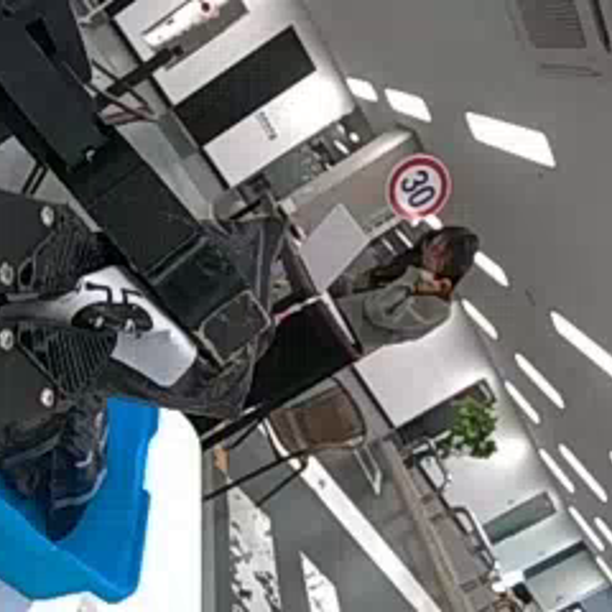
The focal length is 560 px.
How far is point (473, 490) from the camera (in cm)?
742.2
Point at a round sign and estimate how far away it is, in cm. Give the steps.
Position in the image: (422, 184)
Opposite edges: (419, 154), (419, 218)
Apparent size = 218 - 154 = 64 px
Actual size ~ 41.5 cm
Depth = focal length * actual size / apparent size = 560 * 41.5 / 64 = 363.1 cm
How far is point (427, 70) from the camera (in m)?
4.883
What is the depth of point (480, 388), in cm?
752.1
